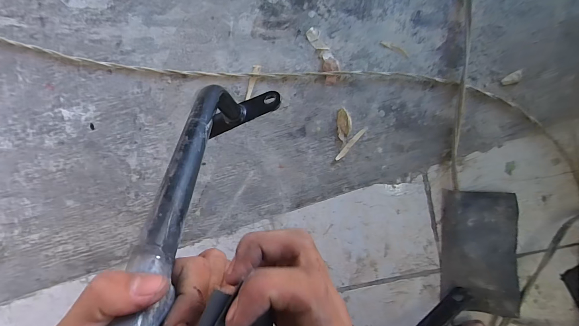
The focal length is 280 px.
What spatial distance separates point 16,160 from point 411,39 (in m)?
0.758

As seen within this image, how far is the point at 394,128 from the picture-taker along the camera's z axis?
0.531m

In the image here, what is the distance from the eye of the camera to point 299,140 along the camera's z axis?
0.531 meters

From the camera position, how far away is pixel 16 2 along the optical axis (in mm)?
510

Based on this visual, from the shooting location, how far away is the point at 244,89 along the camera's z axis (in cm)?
52.6

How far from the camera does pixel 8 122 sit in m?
0.510

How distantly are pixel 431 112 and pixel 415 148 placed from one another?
0.240ft

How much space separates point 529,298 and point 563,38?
502mm

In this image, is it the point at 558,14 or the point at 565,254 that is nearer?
the point at 558,14

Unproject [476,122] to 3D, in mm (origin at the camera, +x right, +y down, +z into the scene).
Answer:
(352, -77, 530)

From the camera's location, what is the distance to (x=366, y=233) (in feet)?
1.788

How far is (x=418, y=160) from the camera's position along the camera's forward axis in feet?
1.740

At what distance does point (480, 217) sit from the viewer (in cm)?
53.6

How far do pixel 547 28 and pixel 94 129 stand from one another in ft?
2.769

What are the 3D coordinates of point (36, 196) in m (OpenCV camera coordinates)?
(-0.460, 0.061, 0.513)

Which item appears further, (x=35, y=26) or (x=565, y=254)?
(x=565, y=254)

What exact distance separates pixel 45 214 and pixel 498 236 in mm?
844

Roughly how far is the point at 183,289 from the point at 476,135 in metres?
0.565

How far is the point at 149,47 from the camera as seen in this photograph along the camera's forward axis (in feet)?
1.707

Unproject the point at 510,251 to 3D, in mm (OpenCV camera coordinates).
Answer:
(425, 169, 541)
